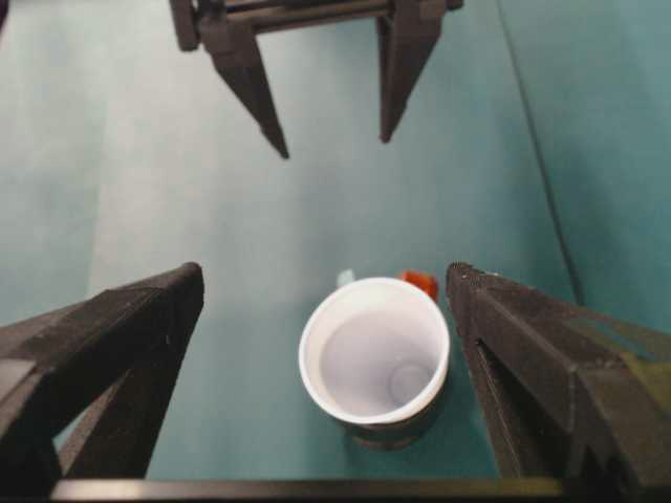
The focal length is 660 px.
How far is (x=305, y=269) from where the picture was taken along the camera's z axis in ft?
1.529

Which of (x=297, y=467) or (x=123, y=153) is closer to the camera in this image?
(x=297, y=467)

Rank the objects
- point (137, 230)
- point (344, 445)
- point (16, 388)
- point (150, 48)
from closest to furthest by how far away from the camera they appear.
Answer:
point (16, 388)
point (344, 445)
point (137, 230)
point (150, 48)

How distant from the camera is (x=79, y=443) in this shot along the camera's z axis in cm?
8.8

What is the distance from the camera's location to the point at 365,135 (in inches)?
20.30

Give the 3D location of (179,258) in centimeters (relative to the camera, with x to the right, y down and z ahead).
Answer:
(-12.3, -1.7, 47.7)

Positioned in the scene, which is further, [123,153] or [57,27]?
[57,27]

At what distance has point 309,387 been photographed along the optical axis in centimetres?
34.4

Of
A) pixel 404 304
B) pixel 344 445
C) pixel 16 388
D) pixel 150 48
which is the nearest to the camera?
pixel 16 388

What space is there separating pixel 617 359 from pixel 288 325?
15.18 inches

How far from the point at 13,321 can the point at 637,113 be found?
1.624 ft

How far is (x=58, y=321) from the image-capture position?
82 mm

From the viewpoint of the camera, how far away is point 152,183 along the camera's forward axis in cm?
50.9

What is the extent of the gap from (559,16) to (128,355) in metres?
0.572

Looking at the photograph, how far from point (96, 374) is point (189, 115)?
49.4 cm

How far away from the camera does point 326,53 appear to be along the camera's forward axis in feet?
1.833

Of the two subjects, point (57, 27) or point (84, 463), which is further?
point (57, 27)

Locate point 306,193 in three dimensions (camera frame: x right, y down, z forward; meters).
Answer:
(-0.032, -0.067, 0.495)

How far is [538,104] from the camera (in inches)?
20.44

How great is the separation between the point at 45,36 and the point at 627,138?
20.21 inches

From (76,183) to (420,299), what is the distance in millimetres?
316

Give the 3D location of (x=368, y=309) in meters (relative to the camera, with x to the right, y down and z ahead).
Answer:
(0.011, 0.016, 0.375)

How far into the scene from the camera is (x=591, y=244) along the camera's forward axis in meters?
0.460
